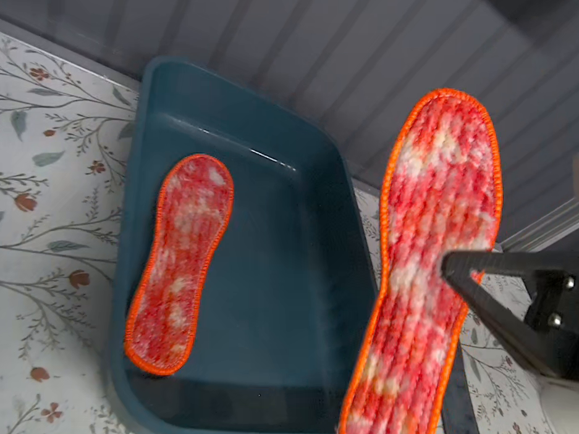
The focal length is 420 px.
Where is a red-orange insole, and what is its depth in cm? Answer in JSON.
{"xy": [196, 200], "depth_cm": 41.8}
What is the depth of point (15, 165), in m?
0.345
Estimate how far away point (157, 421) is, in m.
0.239
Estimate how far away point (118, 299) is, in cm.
26.3
